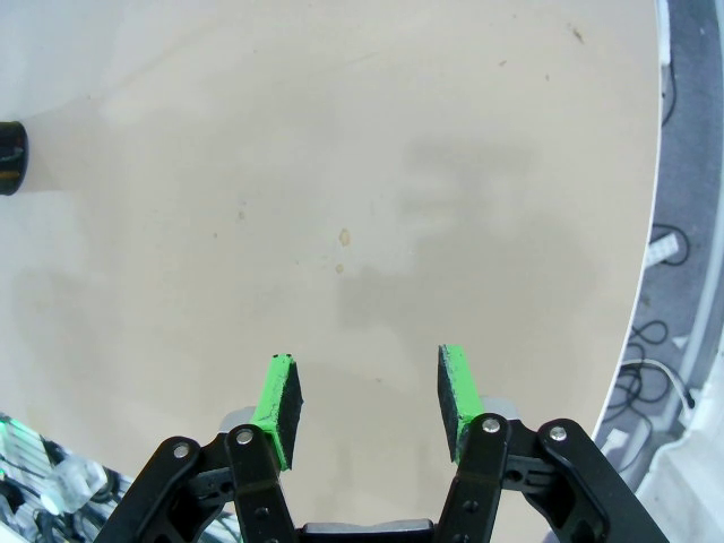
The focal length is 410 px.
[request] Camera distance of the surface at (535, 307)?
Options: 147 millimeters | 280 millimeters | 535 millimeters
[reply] 280 millimeters
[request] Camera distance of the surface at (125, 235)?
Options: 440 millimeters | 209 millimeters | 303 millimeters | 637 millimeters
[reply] 303 millimeters
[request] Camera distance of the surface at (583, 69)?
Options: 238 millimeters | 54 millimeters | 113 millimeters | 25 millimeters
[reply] 238 millimeters
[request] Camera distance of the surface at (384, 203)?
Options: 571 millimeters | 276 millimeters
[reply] 276 millimeters
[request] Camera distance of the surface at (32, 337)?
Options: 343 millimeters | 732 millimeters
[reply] 343 millimeters
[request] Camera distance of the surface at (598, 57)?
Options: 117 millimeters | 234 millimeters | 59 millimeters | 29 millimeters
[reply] 234 millimeters
